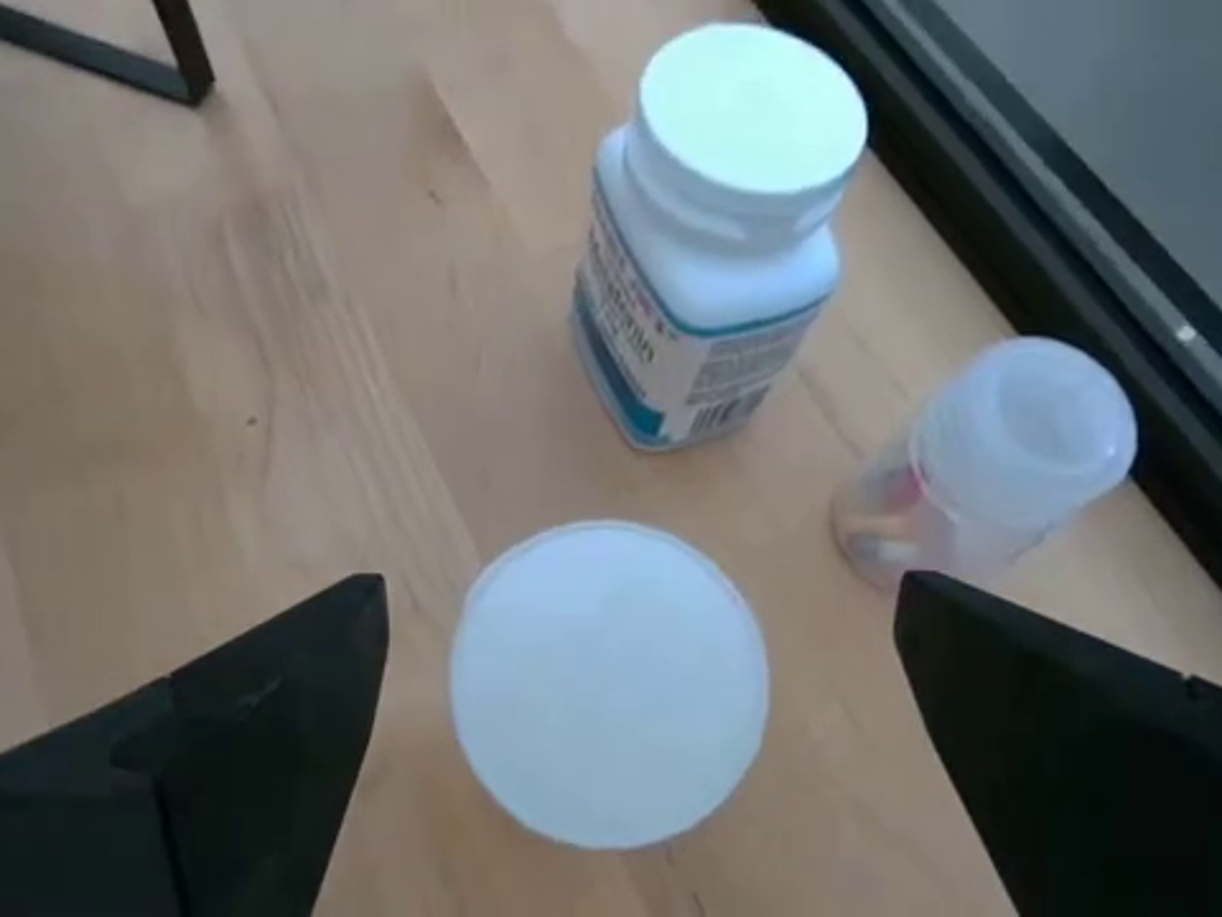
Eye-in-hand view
Let's figure out how wide the white cap located at (x=604, y=653) is. about 43 mm
Is the white cap located at (x=604, y=653) or is the white bottle located at (x=706, y=278) the farther one from the camera? the white bottle
What's the distance between the white cap located at (x=604, y=653) and the white bottle located at (x=706, y=278)? about 70 mm
